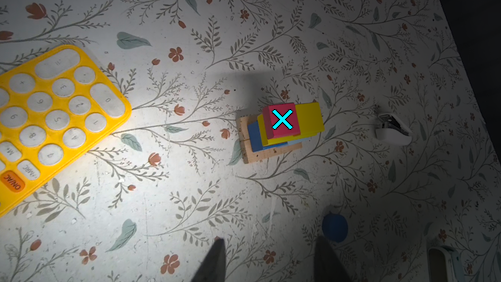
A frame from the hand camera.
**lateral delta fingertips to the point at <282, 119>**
0.014 meters to the right

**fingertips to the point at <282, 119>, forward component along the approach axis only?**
~0.152 meters

